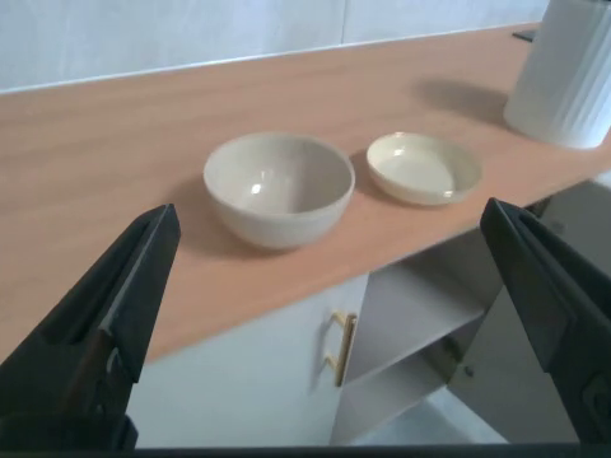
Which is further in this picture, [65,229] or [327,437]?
[327,437]

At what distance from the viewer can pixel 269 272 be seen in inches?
14.67

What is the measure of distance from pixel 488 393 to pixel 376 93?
2.323ft

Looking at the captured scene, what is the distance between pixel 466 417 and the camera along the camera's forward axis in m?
1.103

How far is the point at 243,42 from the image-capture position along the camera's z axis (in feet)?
2.503

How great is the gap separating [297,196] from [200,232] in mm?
113

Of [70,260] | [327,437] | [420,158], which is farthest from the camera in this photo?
[327,437]

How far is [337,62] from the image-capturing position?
809mm

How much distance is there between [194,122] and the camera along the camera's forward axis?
1.967ft

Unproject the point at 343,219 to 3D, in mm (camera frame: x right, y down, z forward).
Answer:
(41, -11, 446)

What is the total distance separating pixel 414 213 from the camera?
1.525ft

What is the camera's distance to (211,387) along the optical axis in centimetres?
40.4

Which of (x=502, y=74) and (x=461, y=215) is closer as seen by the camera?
(x=461, y=215)

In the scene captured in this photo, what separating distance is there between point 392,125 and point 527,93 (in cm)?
21.5

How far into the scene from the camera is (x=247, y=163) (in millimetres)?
435

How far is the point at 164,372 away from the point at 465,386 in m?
0.851

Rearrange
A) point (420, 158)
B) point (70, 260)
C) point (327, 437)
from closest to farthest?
point (70, 260) → point (420, 158) → point (327, 437)

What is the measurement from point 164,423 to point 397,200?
0.343 meters

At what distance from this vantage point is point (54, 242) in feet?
1.266

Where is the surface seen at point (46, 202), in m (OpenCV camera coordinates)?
(-0.277, -0.028, 0.434)

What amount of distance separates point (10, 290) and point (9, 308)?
0.021 metres

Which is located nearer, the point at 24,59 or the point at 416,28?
the point at 24,59

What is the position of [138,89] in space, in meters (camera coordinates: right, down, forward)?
(-0.265, -0.221, 0.650)
